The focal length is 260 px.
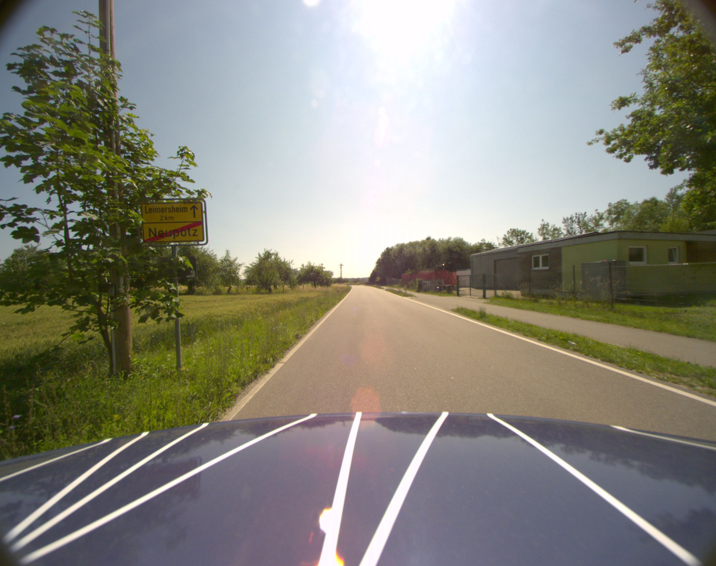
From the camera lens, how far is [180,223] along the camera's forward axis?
3694 millimetres

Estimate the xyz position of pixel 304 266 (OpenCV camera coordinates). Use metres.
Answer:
(-9.83, -2.96, 46.72)

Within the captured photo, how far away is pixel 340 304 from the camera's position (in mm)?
19199

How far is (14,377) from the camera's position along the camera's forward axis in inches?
143

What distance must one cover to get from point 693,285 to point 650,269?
3.65m

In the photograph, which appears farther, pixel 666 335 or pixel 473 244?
pixel 473 244

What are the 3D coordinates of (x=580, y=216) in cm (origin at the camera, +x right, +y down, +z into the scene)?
(4919, -1466, 5656)

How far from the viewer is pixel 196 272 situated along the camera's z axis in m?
34.5

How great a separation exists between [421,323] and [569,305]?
7571 millimetres

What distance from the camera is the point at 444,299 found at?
20626 mm

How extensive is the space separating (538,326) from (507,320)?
1156 mm

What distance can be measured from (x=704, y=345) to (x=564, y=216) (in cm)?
6809

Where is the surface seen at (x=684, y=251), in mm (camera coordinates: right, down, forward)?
(19620, -1845, 15315)

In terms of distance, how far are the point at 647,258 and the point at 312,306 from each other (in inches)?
782

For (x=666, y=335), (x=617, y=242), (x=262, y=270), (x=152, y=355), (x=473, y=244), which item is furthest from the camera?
(x=473, y=244)

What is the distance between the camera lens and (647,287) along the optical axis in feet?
48.2

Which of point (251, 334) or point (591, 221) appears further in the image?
point (591, 221)

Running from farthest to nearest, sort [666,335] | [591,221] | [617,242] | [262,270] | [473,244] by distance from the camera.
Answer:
[473,244]
[591,221]
[262,270]
[617,242]
[666,335]

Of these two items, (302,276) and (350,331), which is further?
(302,276)

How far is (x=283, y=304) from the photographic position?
13.8 meters

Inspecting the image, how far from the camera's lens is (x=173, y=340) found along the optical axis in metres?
6.38

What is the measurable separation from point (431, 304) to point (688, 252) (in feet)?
50.1

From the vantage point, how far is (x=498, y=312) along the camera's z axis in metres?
12.4
